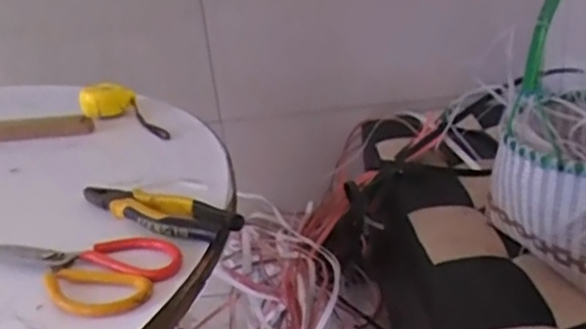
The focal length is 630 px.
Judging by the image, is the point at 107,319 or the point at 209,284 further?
the point at 209,284

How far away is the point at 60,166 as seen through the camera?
796 mm

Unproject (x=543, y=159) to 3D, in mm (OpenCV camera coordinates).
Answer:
(324, -7, 808)

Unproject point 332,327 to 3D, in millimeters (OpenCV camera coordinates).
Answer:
(84, 353, 1355)

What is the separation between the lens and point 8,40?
7.196 feet

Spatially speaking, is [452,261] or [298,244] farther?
[298,244]

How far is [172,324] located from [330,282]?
29.29 inches

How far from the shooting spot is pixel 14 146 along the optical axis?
87.2 centimetres

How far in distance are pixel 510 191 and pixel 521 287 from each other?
0.450 feet

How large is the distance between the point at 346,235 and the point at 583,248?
0.61 meters

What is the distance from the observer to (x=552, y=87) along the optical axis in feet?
3.81

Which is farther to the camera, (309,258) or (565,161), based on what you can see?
(309,258)

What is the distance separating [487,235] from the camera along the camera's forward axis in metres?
1.00

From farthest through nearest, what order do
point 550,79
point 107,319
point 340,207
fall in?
1. point 340,207
2. point 550,79
3. point 107,319

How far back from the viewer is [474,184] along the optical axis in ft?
3.78

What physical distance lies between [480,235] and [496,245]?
0.03 meters

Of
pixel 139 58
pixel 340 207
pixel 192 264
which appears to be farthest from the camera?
pixel 139 58

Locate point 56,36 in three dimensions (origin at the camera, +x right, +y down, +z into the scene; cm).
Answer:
(-77.9, -42.3, 210.6)

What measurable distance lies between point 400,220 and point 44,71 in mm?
1532

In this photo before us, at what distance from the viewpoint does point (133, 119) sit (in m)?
0.94

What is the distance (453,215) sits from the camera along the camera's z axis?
1.06 m

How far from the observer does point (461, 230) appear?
1.01 meters

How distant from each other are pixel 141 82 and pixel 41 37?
1.229 feet
